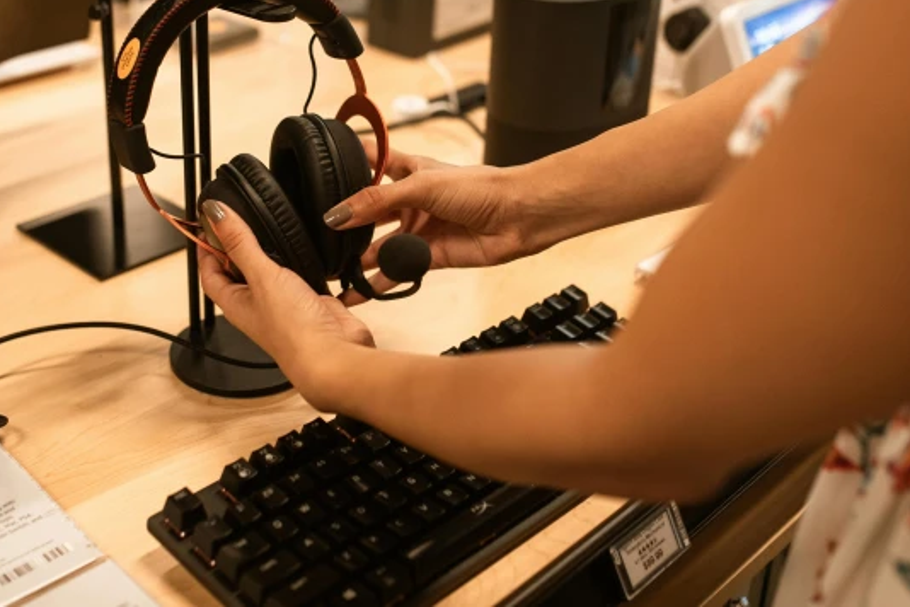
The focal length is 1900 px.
Can you tell me which is farther away, the headphone stand or the point at (334, 364)?
the headphone stand
Find the depth of the black headphone @ (295, 147). Write numbers in words.
one hundred fifteen centimetres
The point at (232, 287) or the point at (568, 86): which one is farther away from the camera?
the point at (568, 86)
I'd like the distance from the camera to the headphone headband. Write numbers in words.
one hundred twelve centimetres
The headphone stand @ (200, 304) and the black headphone @ (295, 147): distance? Write numbers in words.
fifteen centimetres
